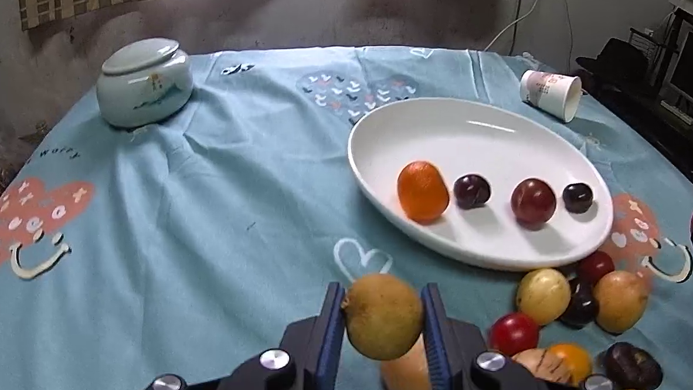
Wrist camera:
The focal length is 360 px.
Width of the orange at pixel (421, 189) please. Best guess: 36 mm.
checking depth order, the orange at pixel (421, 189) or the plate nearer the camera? Pretty sure it's the orange.
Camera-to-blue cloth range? Roughly 258 mm.
